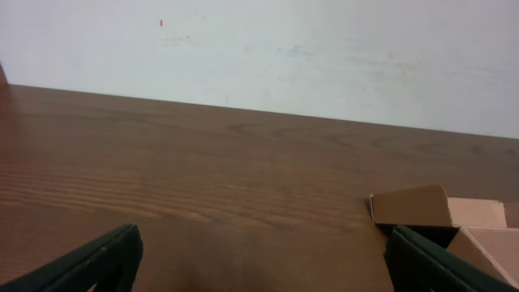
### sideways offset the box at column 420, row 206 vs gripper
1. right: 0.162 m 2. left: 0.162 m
1

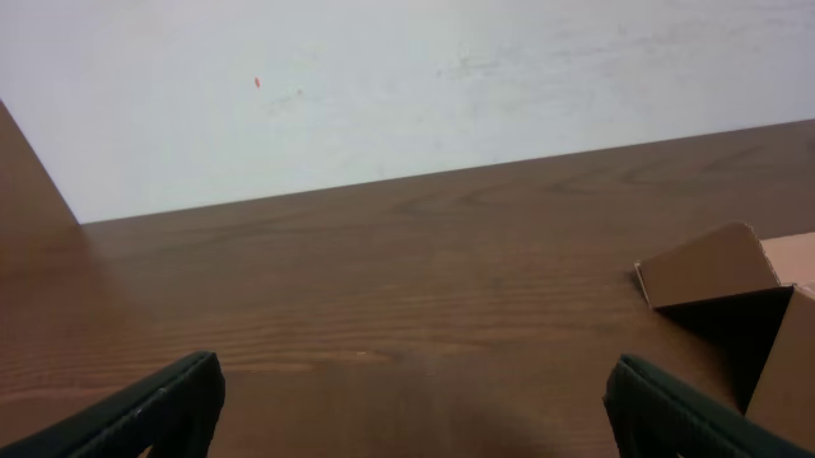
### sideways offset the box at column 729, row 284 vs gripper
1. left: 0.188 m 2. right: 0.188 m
2

